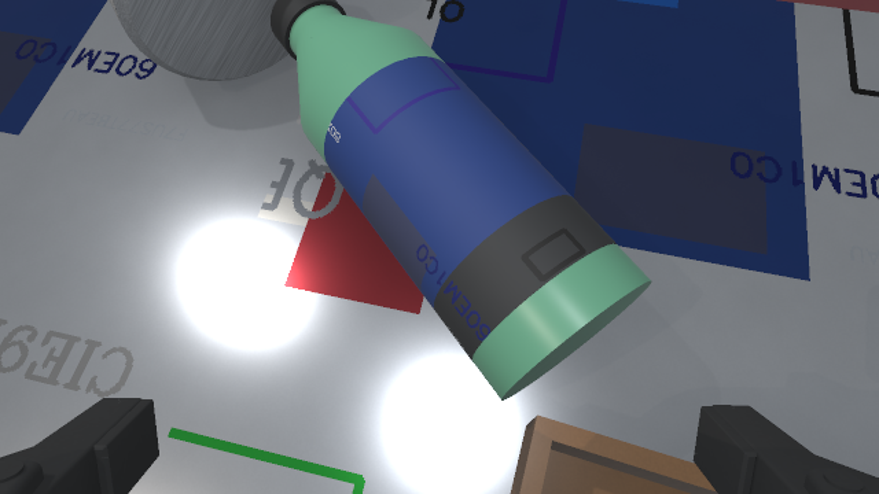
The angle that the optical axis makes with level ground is 66 degrees.
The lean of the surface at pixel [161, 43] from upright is 0 degrees.
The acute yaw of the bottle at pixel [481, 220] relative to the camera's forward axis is 31 degrees.
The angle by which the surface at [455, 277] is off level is 49 degrees.
